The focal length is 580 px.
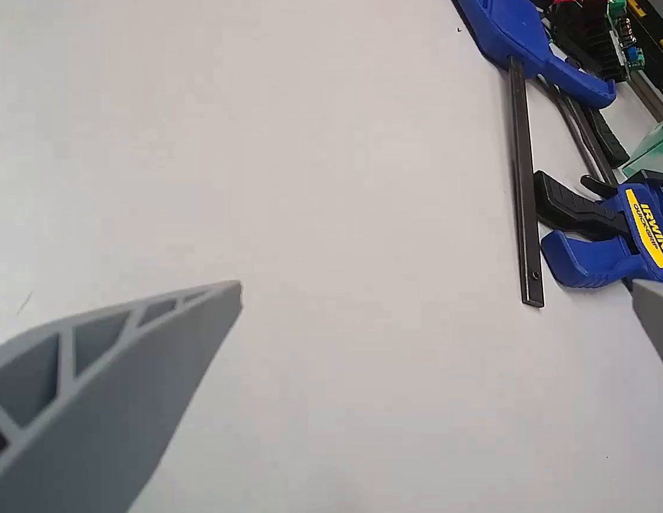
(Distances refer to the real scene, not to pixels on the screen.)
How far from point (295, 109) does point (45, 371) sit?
203 mm

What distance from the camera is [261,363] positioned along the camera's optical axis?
0.206 m

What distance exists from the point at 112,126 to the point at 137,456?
15.4 centimetres

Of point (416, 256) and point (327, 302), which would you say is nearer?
point (327, 302)

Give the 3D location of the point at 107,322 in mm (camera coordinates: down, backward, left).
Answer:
(10, -91, 33)

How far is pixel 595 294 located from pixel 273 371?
0.212 meters

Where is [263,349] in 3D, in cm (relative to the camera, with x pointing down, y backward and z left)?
(3.2, -20.9, 2.3)

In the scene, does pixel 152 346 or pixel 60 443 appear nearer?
pixel 60 443

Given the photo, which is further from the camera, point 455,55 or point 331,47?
point 455,55

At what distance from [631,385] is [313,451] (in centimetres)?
20.0

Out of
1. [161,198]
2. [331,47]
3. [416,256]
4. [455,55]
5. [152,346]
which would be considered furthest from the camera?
[455,55]

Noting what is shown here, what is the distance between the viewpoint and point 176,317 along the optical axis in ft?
0.323

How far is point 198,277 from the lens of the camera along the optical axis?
208 mm

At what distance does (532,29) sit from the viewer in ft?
1.305

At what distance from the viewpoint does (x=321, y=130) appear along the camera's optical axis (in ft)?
0.885

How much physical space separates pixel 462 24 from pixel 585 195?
0.512 feet

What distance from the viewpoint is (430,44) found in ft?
1.174

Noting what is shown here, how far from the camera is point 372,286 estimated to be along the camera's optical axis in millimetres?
245

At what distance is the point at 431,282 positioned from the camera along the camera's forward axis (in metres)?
0.263

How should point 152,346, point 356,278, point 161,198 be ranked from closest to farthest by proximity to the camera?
1. point 152,346
2. point 161,198
3. point 356,278

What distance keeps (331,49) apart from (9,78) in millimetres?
158

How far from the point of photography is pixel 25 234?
0.184 metres

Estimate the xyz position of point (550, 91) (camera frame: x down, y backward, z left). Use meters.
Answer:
(-0.124, -0.415, -0.168)
